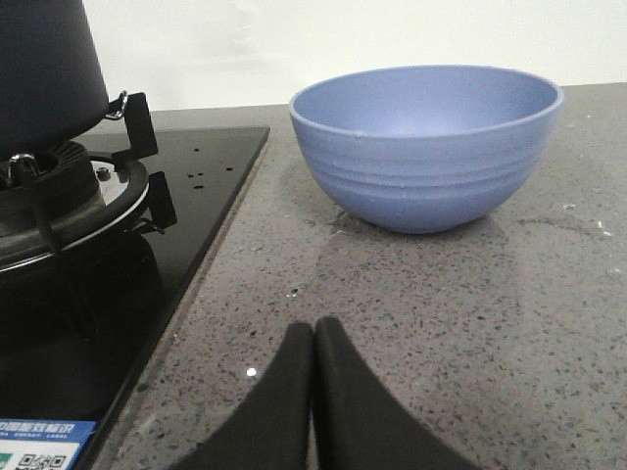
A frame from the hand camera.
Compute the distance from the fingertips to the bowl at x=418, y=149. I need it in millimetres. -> 125
